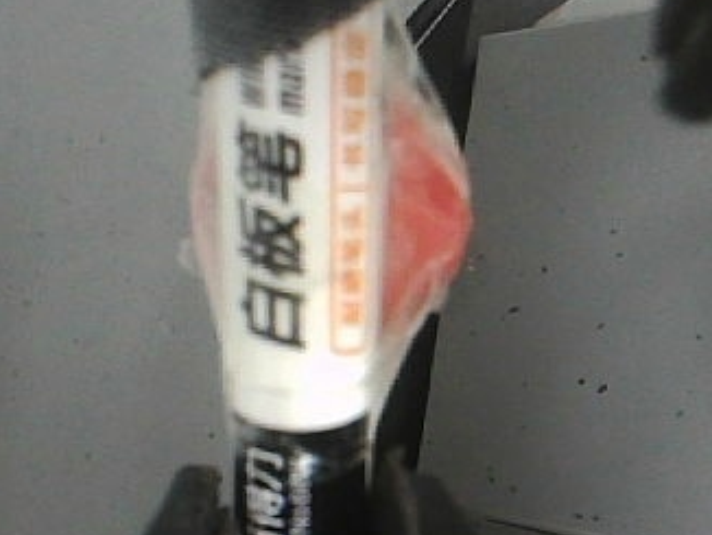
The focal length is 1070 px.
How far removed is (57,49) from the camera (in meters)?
1.011

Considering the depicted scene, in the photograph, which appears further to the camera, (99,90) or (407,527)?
(99,90)

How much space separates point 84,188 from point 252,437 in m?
0.937

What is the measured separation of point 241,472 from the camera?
11.4cm

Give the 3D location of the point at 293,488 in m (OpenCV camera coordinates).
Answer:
(-0.007, 0.023, 0.111)

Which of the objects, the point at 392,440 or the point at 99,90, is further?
the point at 99,90

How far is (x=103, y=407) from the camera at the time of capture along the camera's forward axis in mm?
1008

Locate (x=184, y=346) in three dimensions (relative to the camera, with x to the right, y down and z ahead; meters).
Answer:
(-0.165, 0.076, 1.022)

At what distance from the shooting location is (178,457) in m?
1.018

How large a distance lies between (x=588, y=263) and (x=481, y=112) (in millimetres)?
223

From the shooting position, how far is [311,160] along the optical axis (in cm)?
9.9

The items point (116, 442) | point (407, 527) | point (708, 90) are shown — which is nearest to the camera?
point (708, 90)

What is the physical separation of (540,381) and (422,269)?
622 millimetres

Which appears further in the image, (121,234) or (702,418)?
(121,234)

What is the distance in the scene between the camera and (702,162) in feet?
1.995

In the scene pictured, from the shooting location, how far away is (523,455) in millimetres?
730

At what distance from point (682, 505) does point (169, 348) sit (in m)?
0.566

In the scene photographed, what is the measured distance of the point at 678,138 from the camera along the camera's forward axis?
0.629 m

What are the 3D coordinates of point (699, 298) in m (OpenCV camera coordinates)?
(0.186, 0.017, 0.590)

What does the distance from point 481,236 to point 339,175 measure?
74.3cm

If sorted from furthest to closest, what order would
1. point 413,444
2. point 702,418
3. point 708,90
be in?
point 413,444, point 702,418, point 708,90

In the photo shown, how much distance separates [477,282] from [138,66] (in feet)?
1.353

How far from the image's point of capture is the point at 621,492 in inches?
24.75
